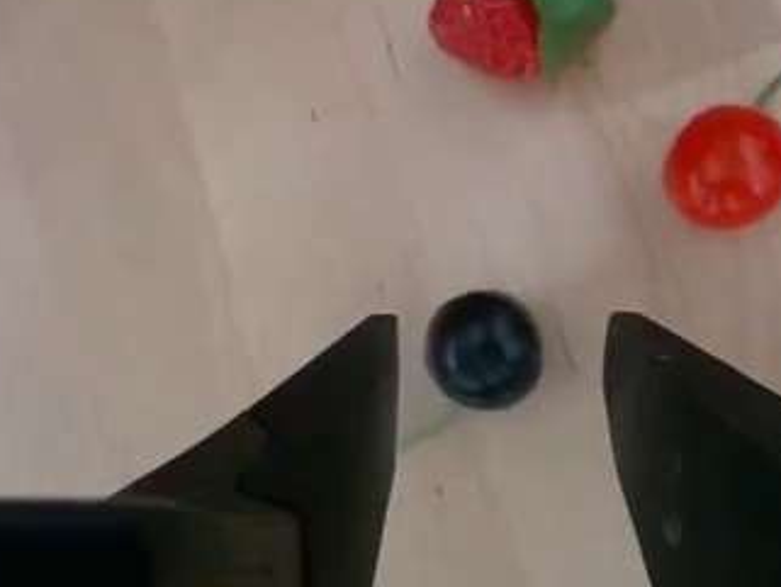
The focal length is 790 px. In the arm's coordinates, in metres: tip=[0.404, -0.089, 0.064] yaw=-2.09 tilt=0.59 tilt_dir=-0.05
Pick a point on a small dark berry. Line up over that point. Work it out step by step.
Small dark berry: at (485, 349)
Spot straight below the gripper: (568, 353)
Gap right in the image ≈ -0.014 m
Gap up in the image ≈ 0.000 m
Image right, in the arm's axes = (cos(yaw), sin(yaw)) = (cos(-2.09), sin(-2.09)) = (-0.496, -0.868)
Image up, in the arm's axes = (-sin(yaw), cos(yaw)) = (0.868, -0.496)
Move = gap right × image right + gap up × image up = -0.014 × (-0.496, -0.868) + 0.000 × (0.868, -0.496) = (0.007, 0.012) m
Target = tip + move = (0.404, -0.089) + (0.007, 0.012) = (0.411, -0.077) m
Length of the move = √(0.007² + 0.012²) = 0.014 m
Lined up to begin with (within 0.02 m)? 0.014 < 0.02, so yes
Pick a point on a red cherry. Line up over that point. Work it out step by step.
Red cherry: at (731, 169)
Spot straight below the gripper: (568, 353)
Gap right in the image ≈ 0.033 m
Gap up in the image ≈ 0.033 m
Image right, in the arm's axes = (cos(yaw), sin(yaw)) = (cos(-2.09), sin(-2.09)) = (-0.496, -0.868)
Image up, in the arm's axes = (-sin(yaw), cos(yaw)) = (0.868, -0.496)
Move = gap right × image right + gap up × image up = 0.033 × (-0.496, -0.868) + 0.033 × (0.868, -0.496) = (0.012, -0.045) m
Target = tip + move = (0.404, -0.089) + (0.012, -0.045) = (0.416, -0.134) m
Length of the move = √(0.012² + (-0.045)²) = 0.047 m
Lined up to begin with (within 0.02 m)? 0.047 ≥ 0.02, so no
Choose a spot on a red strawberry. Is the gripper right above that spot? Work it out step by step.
Red strawberry: at (512, 1)
Spot straight below the gripper: (568, 353)
Gap right in the image ≈ -0.006 m
Gap up in the image ≈ 0.068 m
Image right, in the arm's axes = (cos(yaw), sin(yaw)) = (cos(-2.09), sin(-2.09)) = (-0.496, -0.868)
Image up, in the arm's axes = (-sin(yaw), cos(yaw)) = (0.868, -0.496)
Move = gap right × image right + gap up × image up = -0.006 × (-0.496, -0.868) + 0.068 × (0.868, -0.496) = (0.062, -0.029) m
Target = tip + move = (0.404, -0.089) + (0.062, -0.029) = (0.466, -0.118) m
Length of the move = √(0.062² + (-0.029)²) = 0.068 m
Lined up (within 0.02 m)? 0.068 ≥ 0.02, so no
